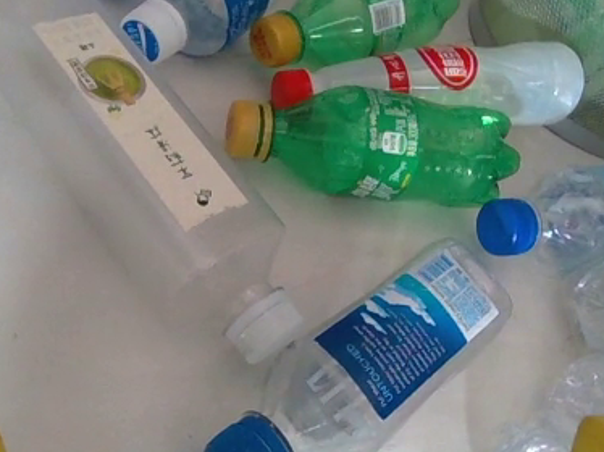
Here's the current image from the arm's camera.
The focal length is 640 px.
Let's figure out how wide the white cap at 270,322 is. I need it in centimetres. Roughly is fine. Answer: 2 cm
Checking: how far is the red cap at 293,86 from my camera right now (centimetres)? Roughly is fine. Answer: 36 cm
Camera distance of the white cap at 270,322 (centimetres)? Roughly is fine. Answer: 26 cm
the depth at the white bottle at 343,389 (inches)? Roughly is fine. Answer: 9 in
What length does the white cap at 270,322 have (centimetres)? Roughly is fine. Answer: 3 cm
